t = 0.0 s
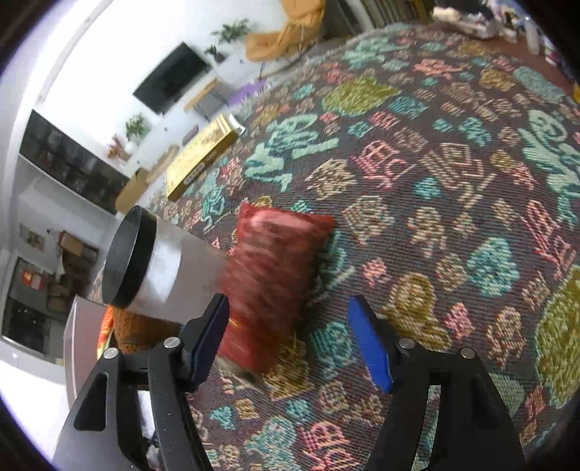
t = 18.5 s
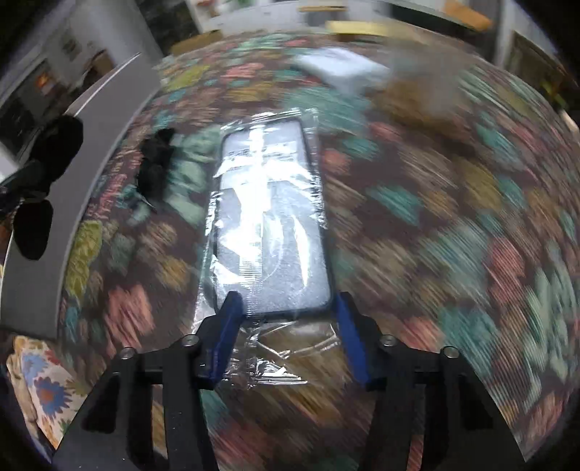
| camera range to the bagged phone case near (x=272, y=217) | 142 millimeters |
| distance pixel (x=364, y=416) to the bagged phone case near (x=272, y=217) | 133 millimeters |
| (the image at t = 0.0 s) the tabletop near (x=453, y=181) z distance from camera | 118 millimeters |
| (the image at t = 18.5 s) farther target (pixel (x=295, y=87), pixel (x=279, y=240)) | pixel (x=295, y=87) |
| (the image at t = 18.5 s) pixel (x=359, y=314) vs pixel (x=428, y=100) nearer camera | pixel (x=359, y=314) |
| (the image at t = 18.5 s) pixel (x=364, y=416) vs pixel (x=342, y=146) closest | pixel (x=364, y=416) |
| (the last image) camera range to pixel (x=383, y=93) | 176 millimeters |
